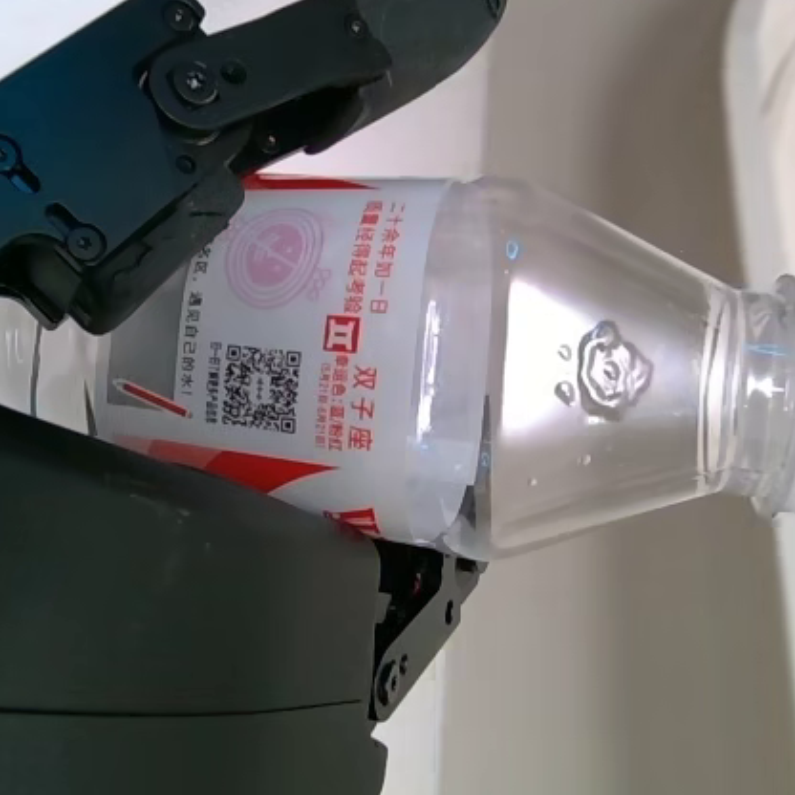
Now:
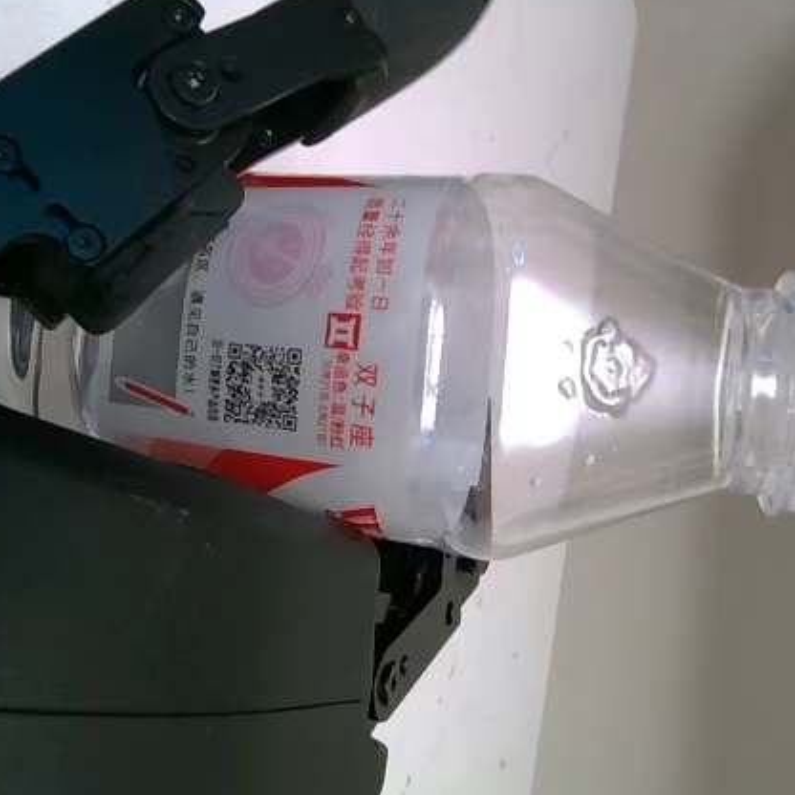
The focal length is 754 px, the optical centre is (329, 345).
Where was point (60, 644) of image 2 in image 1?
on the gripper
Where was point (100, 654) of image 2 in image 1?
on the gripper
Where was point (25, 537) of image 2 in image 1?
on the gripper
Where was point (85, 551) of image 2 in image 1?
on the gripper
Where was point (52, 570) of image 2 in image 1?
on the gripper
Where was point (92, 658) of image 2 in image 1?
on the gripper
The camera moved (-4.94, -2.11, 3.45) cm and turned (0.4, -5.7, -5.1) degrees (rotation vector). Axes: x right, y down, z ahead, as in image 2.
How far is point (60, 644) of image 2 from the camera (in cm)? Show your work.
Match in image 1: it moves with the camera, so can't triangulate
Depth: about 5.9 cm
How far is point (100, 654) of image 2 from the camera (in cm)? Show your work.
Match in image 1: it moves with the camera, so can't triangulate
Depth: about 6.2 cm
